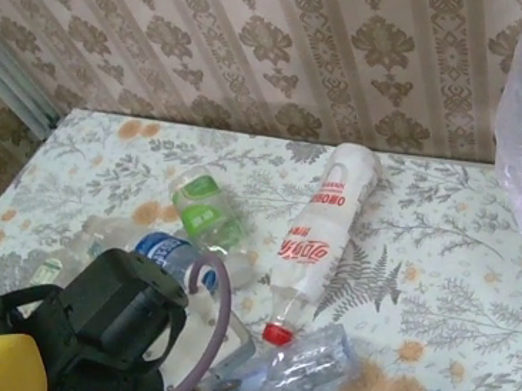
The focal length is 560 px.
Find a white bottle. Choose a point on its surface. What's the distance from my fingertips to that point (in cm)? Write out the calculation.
Where the fingertips would meet: pixel (319, 358), depth ~ 9.3 cm
White bottle: pixel (315, 240), depth ~ 57.8 cm
Ahead = object depth - fingertip depth = 57.8 - 9.3 = 48.5 cm
Right of the fingertips ~ 0.3 cm
Down from the fingertips ~ 6.2 cm
Total distance = sqrt(ahead**2 + right**2 + down**2) = sqrt(48.5**2 + 0.3**2 + 6.2**2) = 48.9 cm
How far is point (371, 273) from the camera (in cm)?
59.2
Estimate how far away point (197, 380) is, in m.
0.397
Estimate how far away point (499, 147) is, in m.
0.351
